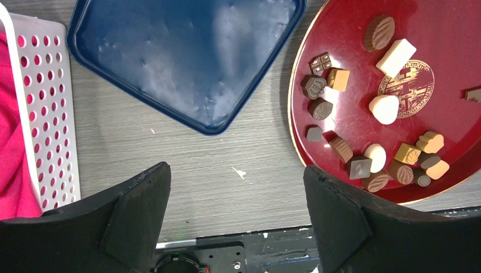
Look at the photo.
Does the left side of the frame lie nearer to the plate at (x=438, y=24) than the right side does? no
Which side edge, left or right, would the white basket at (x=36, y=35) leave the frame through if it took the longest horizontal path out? right
